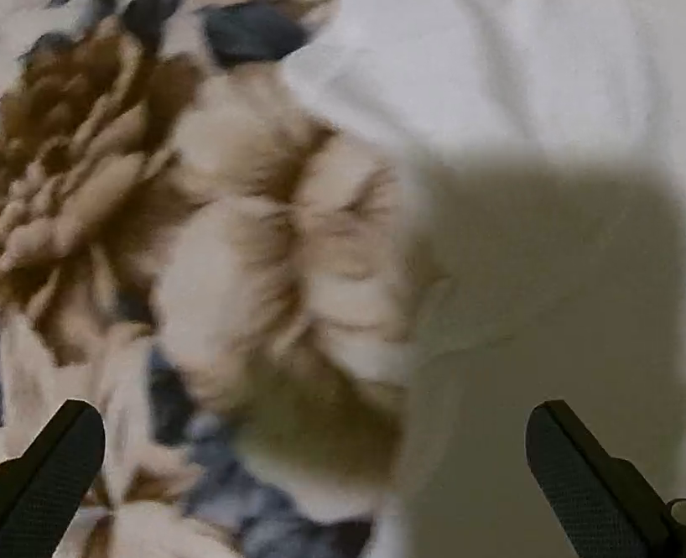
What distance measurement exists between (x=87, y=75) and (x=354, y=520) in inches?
8.69

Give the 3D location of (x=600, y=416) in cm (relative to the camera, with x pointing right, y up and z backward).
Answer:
(9.4, -5.0, -16.7)

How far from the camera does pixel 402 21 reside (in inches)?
7.67

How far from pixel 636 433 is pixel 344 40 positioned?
19.2 cm

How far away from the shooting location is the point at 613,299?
17.1 centimetres

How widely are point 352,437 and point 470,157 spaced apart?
0.362 feet

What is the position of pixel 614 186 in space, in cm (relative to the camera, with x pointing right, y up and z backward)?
(10.4, 3.4, -17.6)

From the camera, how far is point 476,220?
0.181m

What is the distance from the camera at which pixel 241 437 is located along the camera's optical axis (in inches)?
7.13

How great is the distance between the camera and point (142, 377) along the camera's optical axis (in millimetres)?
188

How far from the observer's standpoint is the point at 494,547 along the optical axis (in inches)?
6.59

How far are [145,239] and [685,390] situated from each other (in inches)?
8.64

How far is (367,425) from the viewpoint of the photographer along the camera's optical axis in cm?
17.8

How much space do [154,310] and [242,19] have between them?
12.8 centimetres

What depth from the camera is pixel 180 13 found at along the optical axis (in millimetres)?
205

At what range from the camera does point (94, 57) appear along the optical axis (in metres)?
0.205

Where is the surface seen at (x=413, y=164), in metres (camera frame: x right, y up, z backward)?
(0.026, 0.042, -0.187)

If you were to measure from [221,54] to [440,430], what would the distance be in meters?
0.173
